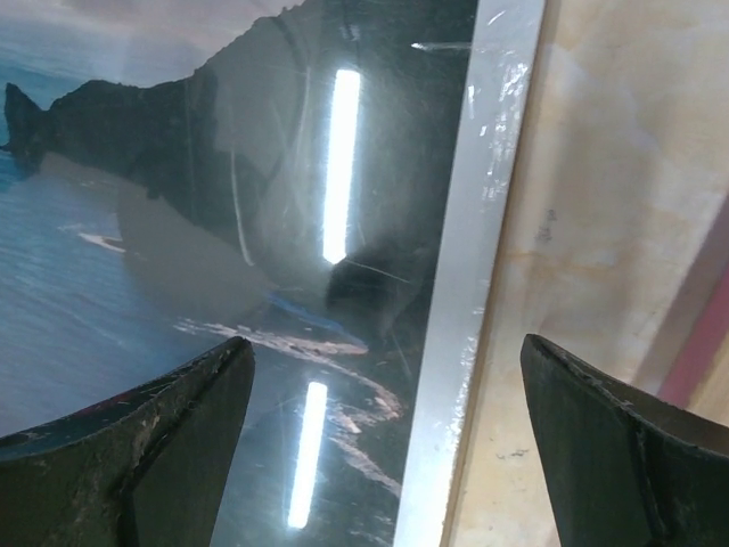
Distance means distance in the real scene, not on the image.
> How far apart, point to point, are the spot at (615, 408) and the spot at (245, 360)? Round it.
About 10 cm
> How far does the spot at (164, 487) lie from the point of view of this shot? Round it.
About 9 cm
> Farther one, the spot at (386, 342) or the spot at (560, 270)?
The spot at (386, 342)
> What distance is there between the spot at (662, 434) and the spot at (334, 155)? Round it.
About 11 cm
> Are the camera and the spot at (245, 360) more than 31 cm apart?
No
